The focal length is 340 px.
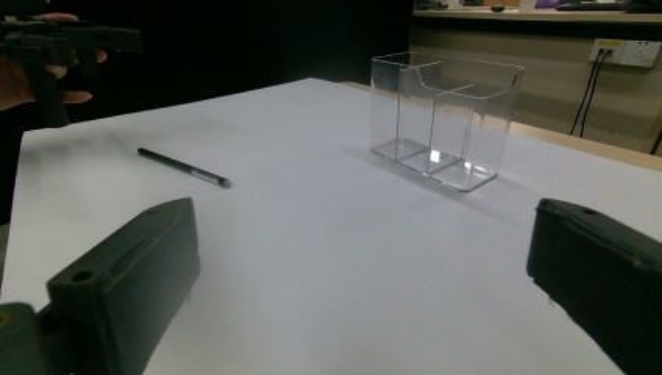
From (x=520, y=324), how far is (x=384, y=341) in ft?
0.242

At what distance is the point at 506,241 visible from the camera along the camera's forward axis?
0.238 meters

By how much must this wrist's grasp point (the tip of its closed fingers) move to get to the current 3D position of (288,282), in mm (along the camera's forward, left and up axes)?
(100, 35, -53)

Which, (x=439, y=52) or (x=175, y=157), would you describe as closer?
(x=175, y=157)

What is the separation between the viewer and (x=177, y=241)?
0.075 m

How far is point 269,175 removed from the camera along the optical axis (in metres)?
0.338

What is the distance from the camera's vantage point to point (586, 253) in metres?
0.069

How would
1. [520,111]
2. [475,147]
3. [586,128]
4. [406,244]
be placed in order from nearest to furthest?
1. [406,244]
2. [475,147]
3. [586,128]
4. [520,111]

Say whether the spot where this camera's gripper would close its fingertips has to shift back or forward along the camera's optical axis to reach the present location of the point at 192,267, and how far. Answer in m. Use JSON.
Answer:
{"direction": "back", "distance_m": 0.030}

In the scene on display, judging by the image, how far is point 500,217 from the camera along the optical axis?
26.2 cm

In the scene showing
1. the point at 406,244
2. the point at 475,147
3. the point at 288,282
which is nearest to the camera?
the point at 288,282

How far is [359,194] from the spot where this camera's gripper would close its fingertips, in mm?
189

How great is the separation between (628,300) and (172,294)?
89mm

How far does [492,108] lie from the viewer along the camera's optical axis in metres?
0.267

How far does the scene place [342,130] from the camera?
44.1 centimetres

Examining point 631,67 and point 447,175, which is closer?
point 447,175

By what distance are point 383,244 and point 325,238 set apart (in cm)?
4.2

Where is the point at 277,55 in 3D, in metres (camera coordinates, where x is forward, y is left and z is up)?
(1.191, 0.187, 0.462)

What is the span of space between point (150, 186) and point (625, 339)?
1.151ft

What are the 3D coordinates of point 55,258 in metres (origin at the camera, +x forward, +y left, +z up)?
(0.241, 0.197, -0.051)

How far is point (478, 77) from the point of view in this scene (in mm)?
305

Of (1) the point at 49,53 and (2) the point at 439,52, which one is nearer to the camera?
(1) the point at 49,53

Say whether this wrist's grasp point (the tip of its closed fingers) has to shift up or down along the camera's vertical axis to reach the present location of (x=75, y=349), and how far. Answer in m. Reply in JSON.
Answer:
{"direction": "down", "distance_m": 0.019}

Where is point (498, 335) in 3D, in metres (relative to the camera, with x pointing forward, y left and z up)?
(0.174, -0.087, -0.077)

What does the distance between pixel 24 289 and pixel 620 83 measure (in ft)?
5.045

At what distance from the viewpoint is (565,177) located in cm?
31.3

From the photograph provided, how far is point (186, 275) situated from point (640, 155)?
1.695 feet
